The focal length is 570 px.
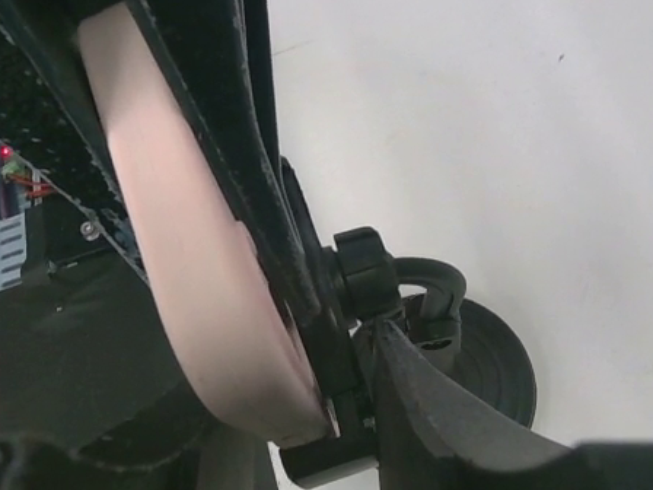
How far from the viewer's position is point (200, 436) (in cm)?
7.8

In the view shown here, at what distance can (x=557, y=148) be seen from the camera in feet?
1.26

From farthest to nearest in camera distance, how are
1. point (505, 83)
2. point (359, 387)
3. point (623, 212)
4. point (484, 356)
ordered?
1. point (505, 83)
2. point (623, 212)
3. point (484, 356)
4. point (359, 387)

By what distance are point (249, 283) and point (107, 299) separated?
13.07 inches

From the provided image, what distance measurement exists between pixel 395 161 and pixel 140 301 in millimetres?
197

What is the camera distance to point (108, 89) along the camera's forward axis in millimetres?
80

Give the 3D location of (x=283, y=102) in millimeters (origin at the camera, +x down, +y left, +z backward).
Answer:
(-106, 32, -428)

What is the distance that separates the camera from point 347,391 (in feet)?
0.43

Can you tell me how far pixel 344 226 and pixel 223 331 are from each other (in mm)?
309

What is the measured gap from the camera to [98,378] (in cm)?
35.6

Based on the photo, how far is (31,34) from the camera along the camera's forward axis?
7.5cm

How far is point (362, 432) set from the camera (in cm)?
13.3

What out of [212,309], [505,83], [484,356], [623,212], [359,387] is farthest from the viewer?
[505,83]

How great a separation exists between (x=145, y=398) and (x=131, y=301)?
2.61 inches

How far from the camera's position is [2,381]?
0.36m

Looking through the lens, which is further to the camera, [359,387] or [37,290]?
[37,290]

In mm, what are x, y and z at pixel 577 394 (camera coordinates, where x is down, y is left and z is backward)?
(85, -143, -320)

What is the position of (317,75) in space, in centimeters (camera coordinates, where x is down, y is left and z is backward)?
(-12.8, 0.7, -43.5)

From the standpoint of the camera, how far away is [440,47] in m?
0.43

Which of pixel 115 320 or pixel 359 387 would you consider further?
pixel 115 320

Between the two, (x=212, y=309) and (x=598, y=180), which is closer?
(x=212, y=309)

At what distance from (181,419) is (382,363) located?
0.05 m
